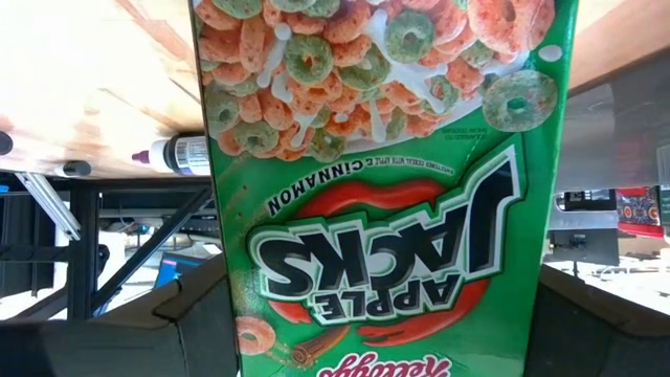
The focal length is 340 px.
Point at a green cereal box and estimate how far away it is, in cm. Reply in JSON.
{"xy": [384, 101], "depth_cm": 6.4}
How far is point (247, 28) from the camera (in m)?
0.06
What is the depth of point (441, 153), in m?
0.07
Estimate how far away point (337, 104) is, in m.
0.06
